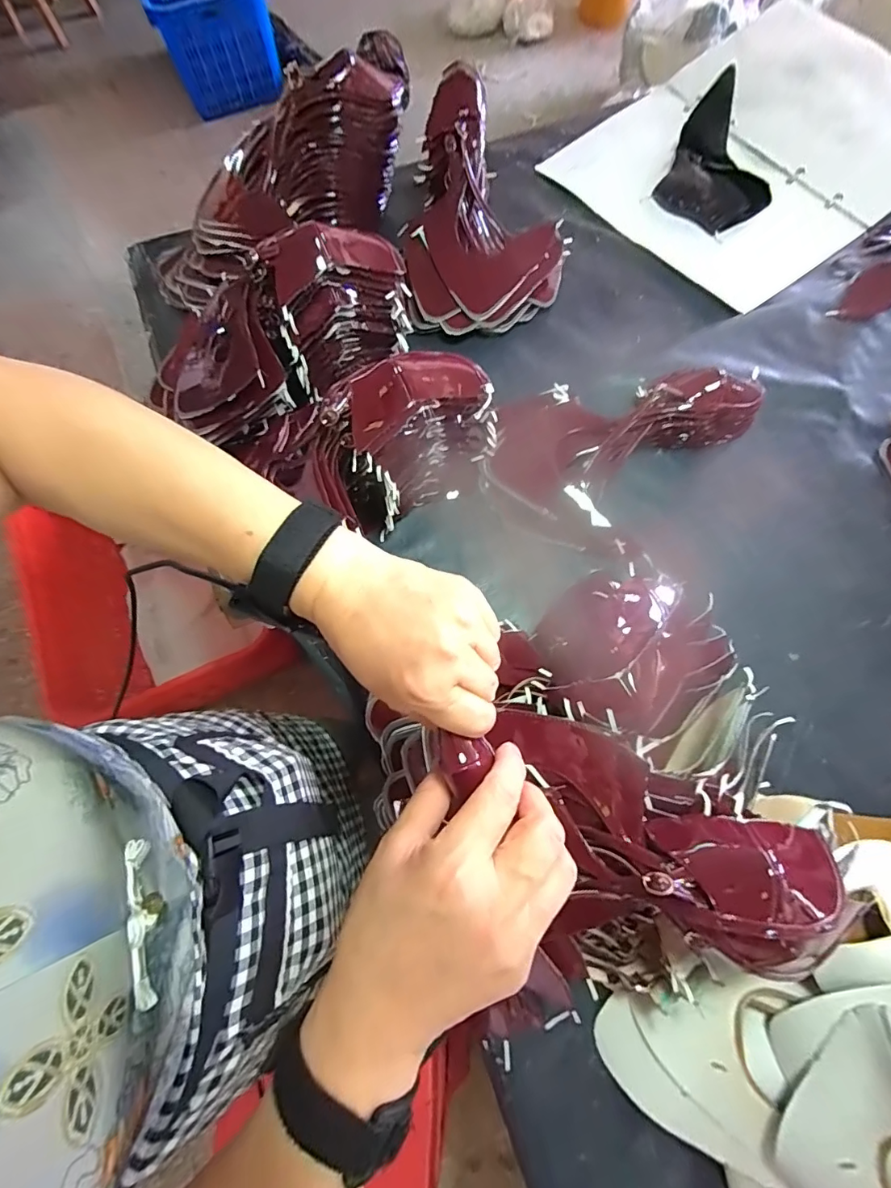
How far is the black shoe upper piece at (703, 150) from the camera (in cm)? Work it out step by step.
Opposite edges: (736, 67), (660, 207)
Real size ~ 26.1 cm
Apparent size = sqrt((736 - 660)**2 + (207 - 67)**2) = 159 px
Focal length ~ 470 px
Distance from the camera = focal length * real size / apparent size = 470 * 26.1 / 159 = 77.2 cm
